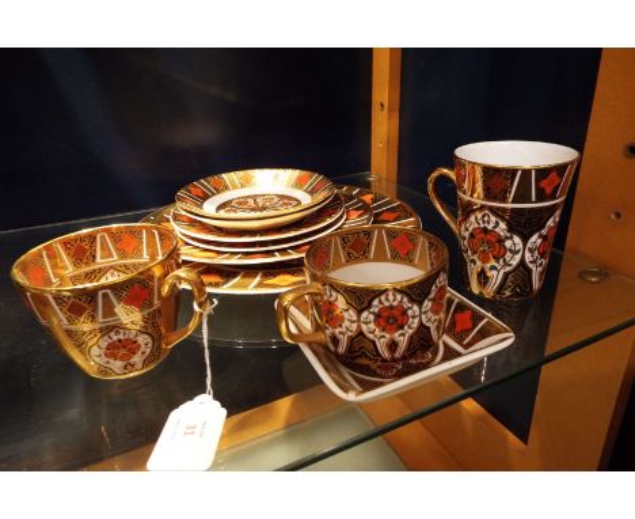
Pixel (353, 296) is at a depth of 41.1 centimetres.
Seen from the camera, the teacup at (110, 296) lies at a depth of 41.3 centimetres.
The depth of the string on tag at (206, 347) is 49.5 centimetres.
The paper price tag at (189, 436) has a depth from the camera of 42.9 centimetres.
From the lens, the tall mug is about 46.5 centimetres away.
